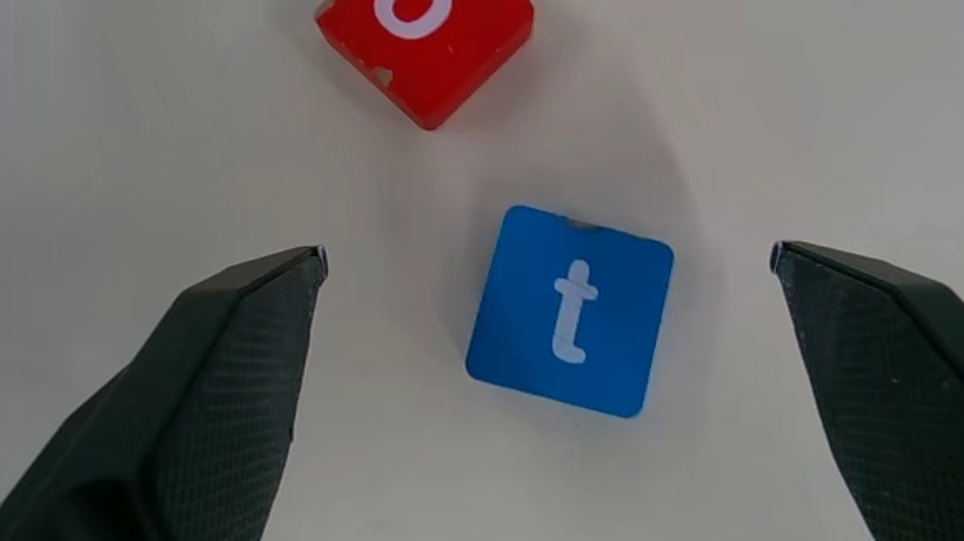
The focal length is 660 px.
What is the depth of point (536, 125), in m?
0.14
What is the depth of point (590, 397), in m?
0.11
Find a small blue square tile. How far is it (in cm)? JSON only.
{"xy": [575, 292], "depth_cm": 12.0}
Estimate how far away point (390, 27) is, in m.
0.13
